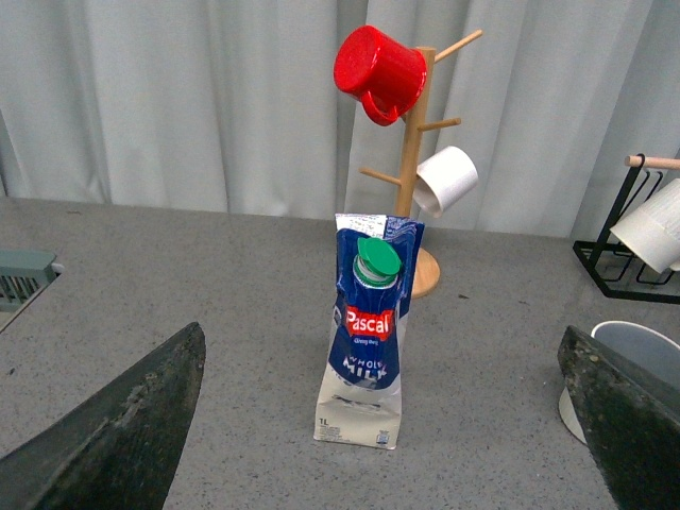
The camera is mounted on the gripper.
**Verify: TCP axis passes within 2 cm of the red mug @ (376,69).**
no

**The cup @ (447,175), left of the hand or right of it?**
right

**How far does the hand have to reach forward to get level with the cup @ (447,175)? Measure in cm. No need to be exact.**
roughly 42 cm

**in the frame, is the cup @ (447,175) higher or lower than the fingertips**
higher

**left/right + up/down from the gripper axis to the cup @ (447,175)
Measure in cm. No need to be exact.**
12 cm right; 10 cm down

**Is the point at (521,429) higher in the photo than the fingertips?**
no

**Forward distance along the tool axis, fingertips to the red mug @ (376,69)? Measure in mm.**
roughly 353 mm

